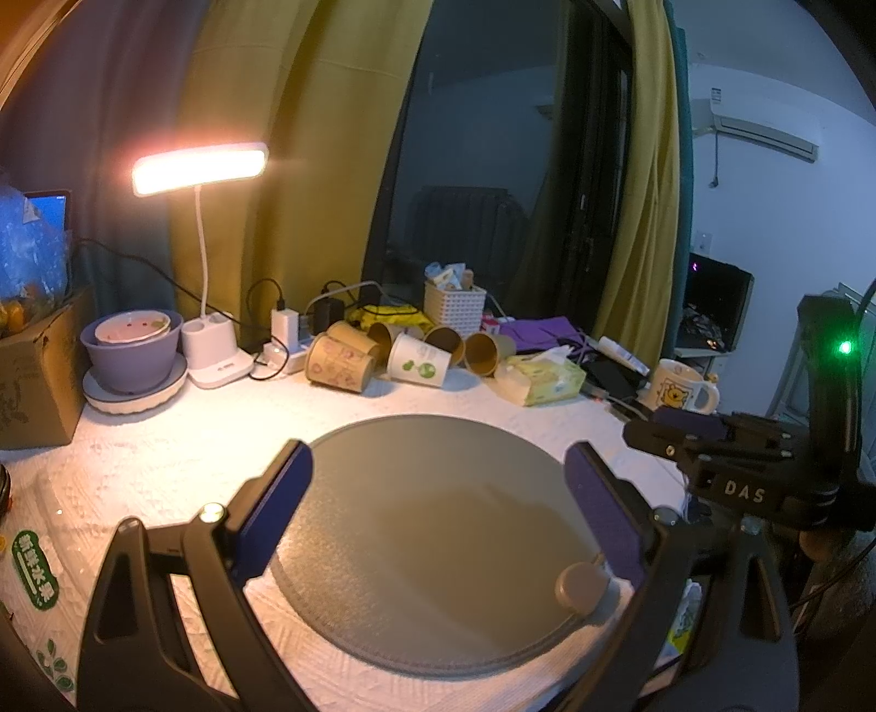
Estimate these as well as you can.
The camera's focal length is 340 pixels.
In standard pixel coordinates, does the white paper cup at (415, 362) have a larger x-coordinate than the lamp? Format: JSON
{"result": "yes"}
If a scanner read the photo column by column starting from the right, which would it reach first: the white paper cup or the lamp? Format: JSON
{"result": "the white paper cup"}
